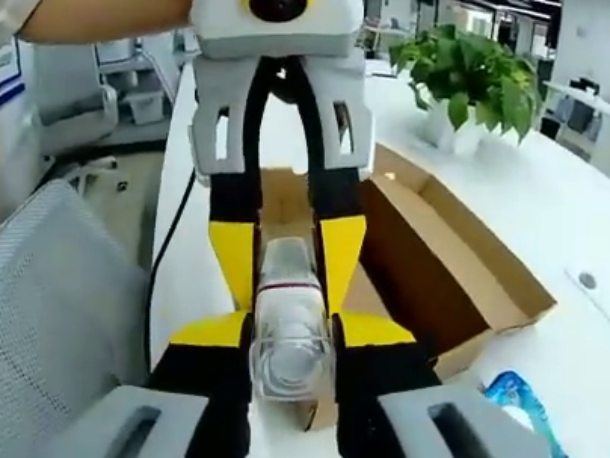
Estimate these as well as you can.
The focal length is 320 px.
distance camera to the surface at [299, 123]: 767 mm
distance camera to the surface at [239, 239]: 139 mm
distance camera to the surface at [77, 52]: 1343 mm
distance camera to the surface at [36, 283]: 207 mm
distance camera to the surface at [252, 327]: 109 mm
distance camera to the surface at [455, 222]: 432 mm
